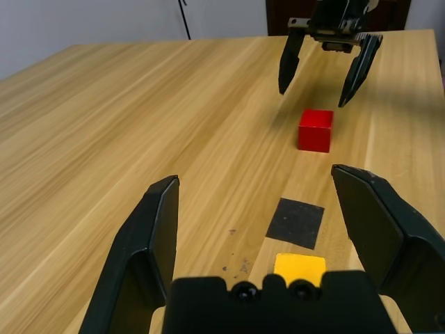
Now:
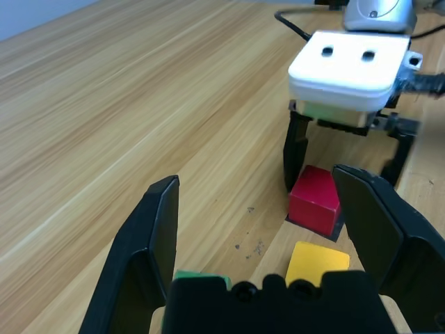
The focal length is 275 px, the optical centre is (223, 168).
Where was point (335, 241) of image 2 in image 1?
[312, 248]
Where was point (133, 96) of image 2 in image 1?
[106, 139]
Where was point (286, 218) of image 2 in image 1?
[266, 235]
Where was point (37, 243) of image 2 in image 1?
[23, 298]
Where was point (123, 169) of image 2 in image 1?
[105, 210]
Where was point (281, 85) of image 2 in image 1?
[246, 112]
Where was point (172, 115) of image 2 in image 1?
[147, 153]
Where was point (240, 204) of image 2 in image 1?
[222, 228]
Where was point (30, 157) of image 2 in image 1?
[8, 212]
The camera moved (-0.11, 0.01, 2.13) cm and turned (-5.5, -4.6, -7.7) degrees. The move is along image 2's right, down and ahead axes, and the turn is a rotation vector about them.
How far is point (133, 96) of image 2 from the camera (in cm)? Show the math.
Same point in image 1: (106, 139)
Lens distortion: small
Corrected for the turn = (106, 139) rotated by (5.5, 4.6, 7.7) degrees = (136, 99)
Parallax in x = 136 - 133 = 3 px, too small to triangulate
Depth by eye ≈ 46.6 cm
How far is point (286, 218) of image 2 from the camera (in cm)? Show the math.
Same point in image 1: (266, 235)
Lens distortion: small
Corrected for the turn = (266, 235) rotated by (5.5, 4.6, 7.7) degrees = (280, 215)
Parallax in x = 280 - 286 = -6 px, too small to triangulate
Depth by eye ≈ 26.8 cm
